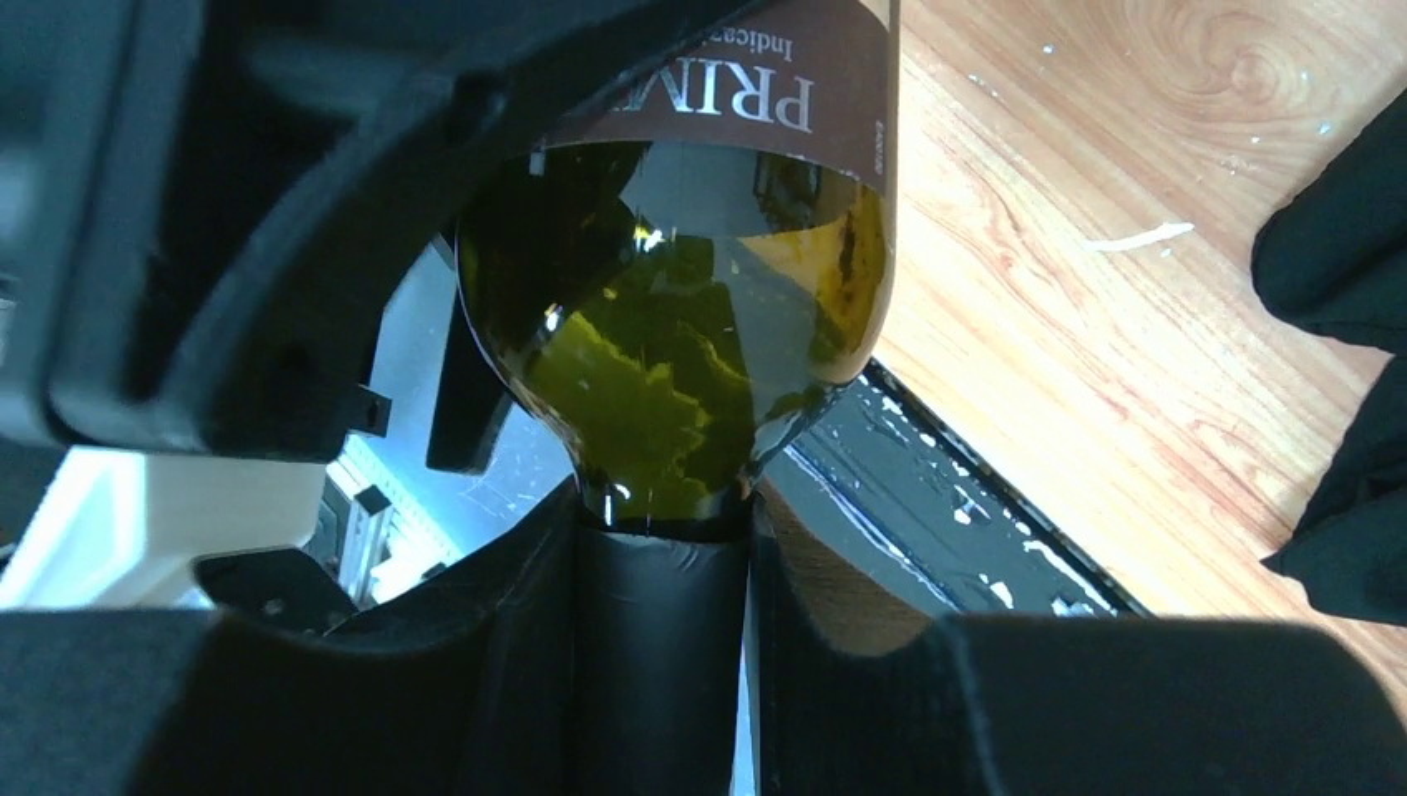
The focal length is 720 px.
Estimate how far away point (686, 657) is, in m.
0.113
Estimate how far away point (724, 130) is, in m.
0.091
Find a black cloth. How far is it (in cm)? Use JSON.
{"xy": [1331, 244], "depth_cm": 20.8}
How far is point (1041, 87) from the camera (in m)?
0.250
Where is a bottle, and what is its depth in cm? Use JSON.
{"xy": [676, 241], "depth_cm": 9.3}
